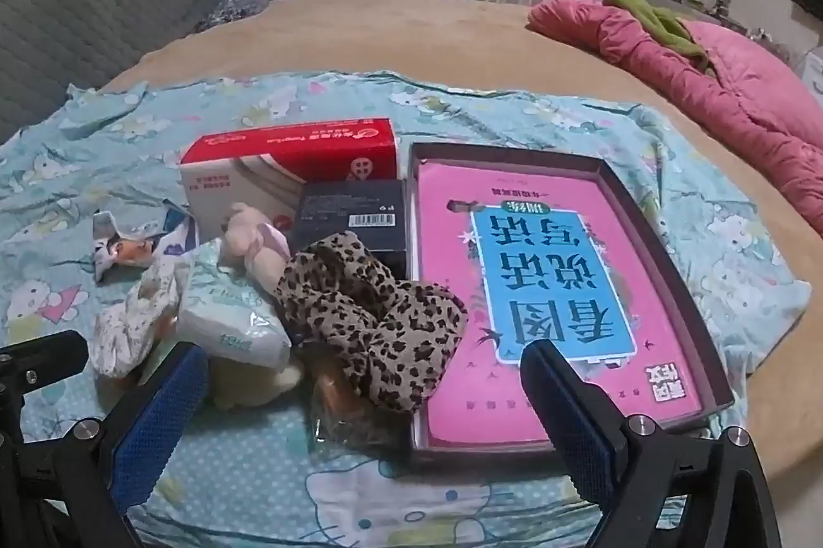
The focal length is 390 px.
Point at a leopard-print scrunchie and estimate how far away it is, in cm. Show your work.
Pixel: (374, 313)
Edge pixels: (284, 271), (446, 367)
Size in the image = √((446 − 284)² + (367 − 271)²) = 188 px
True size ≈ 9.9 cm
Depth = focal length × true size / size in the image = 390 × 9.9 / 188 = 20.5 cm
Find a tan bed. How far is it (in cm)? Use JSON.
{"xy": [437, 34], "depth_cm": 90.2}
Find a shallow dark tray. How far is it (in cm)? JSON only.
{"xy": [653, 265], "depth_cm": 27.5}
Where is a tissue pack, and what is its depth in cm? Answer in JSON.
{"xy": [235, 325], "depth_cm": 16.8}
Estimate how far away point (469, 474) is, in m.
0.174
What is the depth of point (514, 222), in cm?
33.5
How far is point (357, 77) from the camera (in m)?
0.630
